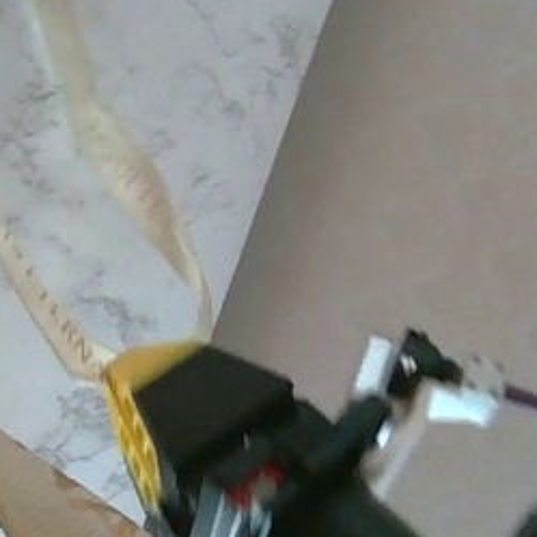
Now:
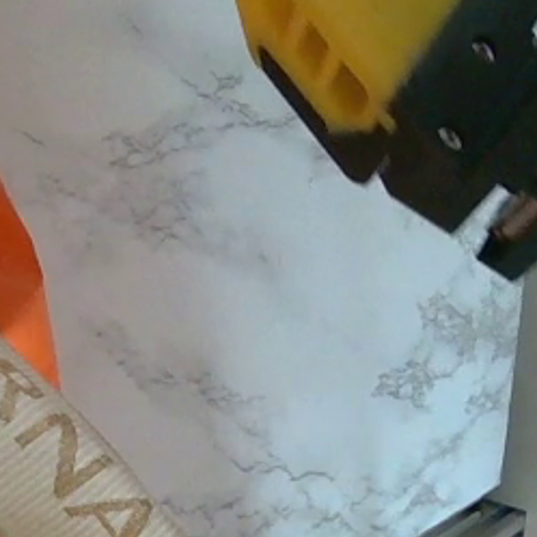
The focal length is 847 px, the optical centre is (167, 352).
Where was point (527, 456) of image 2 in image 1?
hidden
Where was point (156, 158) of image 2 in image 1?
out of view
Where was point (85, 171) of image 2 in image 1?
out of view
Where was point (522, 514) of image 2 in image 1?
out of view
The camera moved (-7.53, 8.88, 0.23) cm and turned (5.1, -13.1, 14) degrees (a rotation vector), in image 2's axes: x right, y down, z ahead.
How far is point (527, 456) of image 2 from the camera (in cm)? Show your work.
Match in image 1: hidden, so can't triangulate
Depth by eye ~ 61.4 cm
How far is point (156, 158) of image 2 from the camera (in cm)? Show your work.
Match in image 1: out of view, so can't triangulate
Depth by eye ~ 28.5 cm
